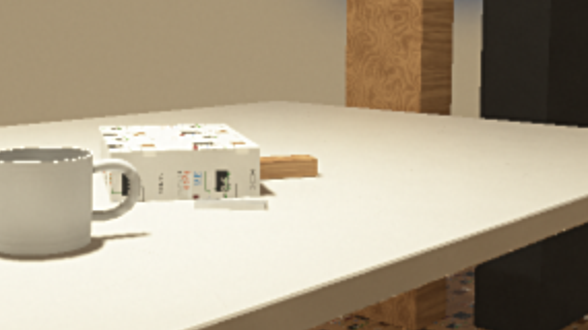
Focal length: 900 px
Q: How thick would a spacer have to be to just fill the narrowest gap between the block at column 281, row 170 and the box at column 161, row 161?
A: Around 1 centimetre
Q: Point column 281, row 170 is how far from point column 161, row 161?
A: Around 18 centimetres
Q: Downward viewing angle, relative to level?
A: Around 9°
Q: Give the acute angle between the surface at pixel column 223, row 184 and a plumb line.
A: Around 0°
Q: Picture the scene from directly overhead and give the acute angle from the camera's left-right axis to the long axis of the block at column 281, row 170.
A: Around 22°
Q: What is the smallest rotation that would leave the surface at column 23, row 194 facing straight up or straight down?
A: Around 88°
